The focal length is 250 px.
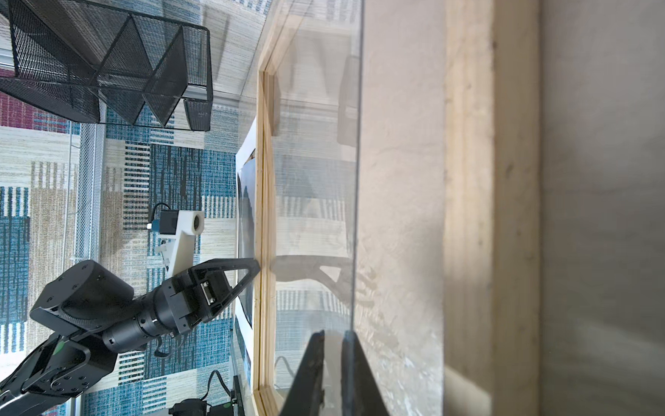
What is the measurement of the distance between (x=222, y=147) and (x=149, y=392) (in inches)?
29.68

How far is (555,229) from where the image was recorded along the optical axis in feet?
0.216

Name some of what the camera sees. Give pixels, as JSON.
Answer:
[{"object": "clear pane", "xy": [315, 198]}]

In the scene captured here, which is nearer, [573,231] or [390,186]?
[573,231]

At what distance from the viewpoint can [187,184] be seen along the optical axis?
818 mm

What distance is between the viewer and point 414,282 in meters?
0.110

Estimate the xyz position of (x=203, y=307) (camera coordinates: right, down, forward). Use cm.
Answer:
(-16.2, 11.7, 32.4)

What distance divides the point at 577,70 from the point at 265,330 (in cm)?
37.2

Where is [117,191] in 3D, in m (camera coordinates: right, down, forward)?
(-0.623, -0.045, 0.740)

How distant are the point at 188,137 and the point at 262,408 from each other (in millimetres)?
763

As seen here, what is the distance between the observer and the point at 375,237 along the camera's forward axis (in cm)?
13.6

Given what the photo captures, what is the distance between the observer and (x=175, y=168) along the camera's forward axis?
0.801 meters

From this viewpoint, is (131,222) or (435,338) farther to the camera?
(131,222)

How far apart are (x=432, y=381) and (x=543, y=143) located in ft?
0.291

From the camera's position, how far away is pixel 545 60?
6.7 cm

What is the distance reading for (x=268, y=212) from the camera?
34.6 centimetres

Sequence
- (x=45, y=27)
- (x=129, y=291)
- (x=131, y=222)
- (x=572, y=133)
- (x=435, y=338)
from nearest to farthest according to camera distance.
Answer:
(x=572, y=133)
(x=435, y=338)
(x=129, y=291)
(x=45, y=27)
(x=131, y=222)

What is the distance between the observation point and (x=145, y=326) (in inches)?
12.75
